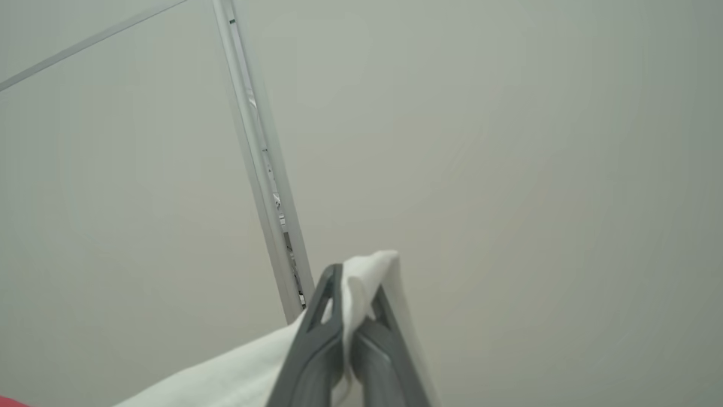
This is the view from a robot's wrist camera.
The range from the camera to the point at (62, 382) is 85 cm.
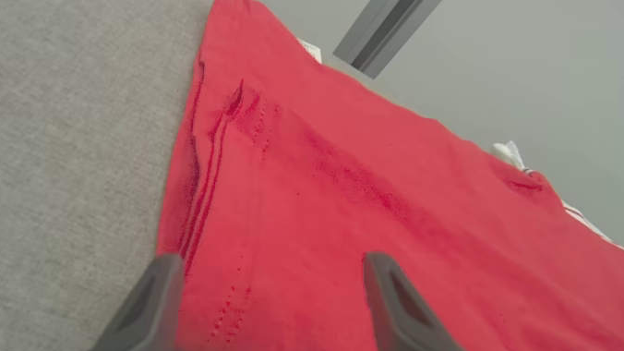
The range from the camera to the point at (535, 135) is 67 cm.
